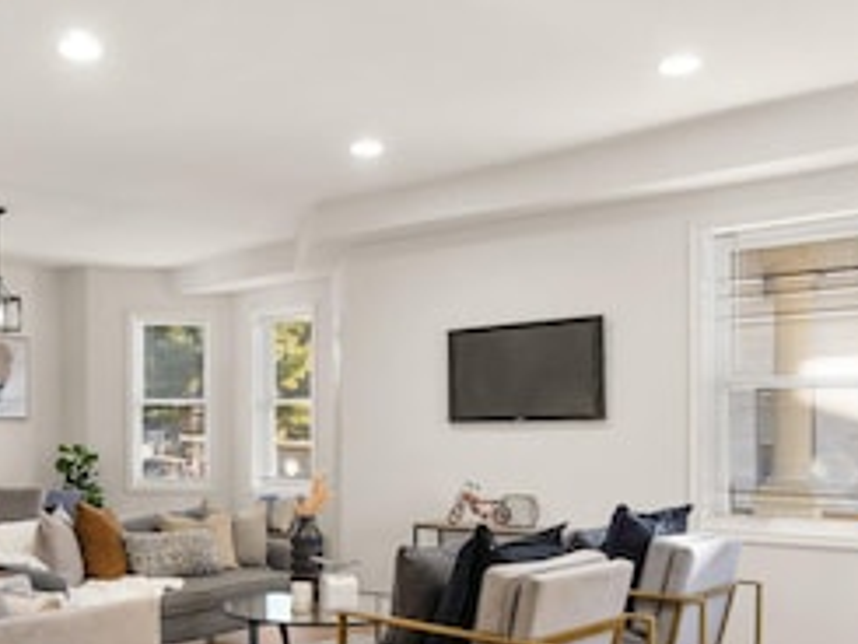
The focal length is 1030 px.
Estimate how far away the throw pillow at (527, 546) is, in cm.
342.6
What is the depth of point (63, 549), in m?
5.297
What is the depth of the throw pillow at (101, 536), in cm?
546.1
